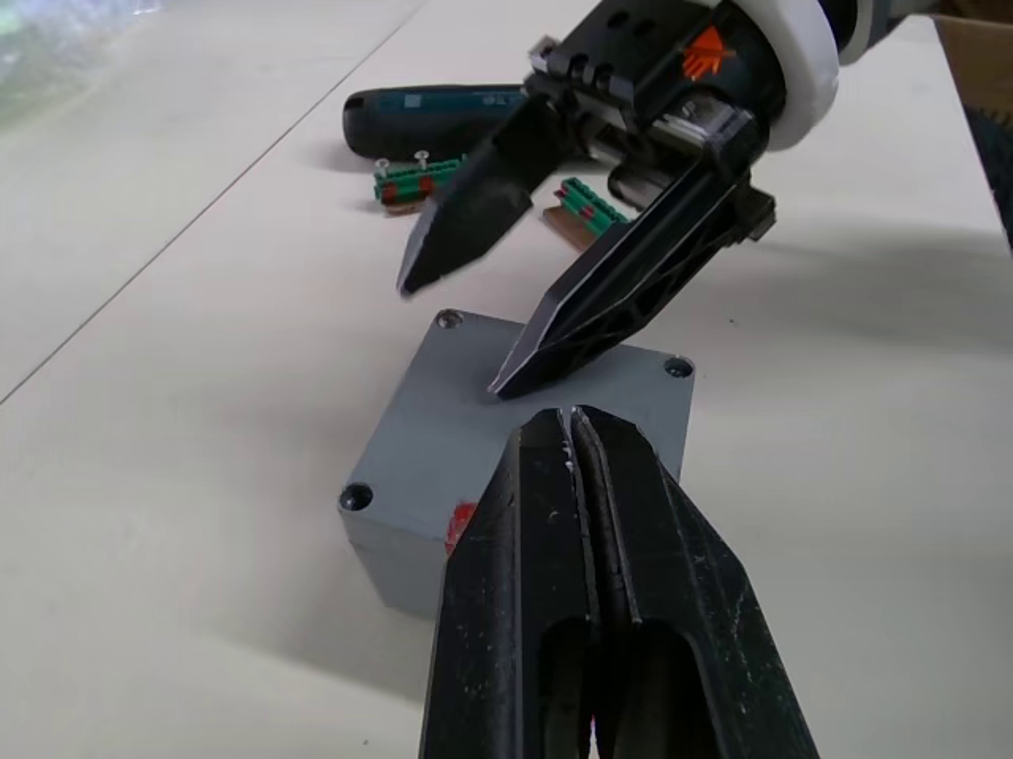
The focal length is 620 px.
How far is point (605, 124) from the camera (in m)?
0.170
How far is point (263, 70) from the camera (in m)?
0.410
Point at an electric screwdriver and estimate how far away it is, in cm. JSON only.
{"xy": [436, 116], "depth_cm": 31.5}
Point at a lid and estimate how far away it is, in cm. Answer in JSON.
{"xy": [459, 415], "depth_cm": 16.0}
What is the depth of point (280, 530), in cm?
19.9
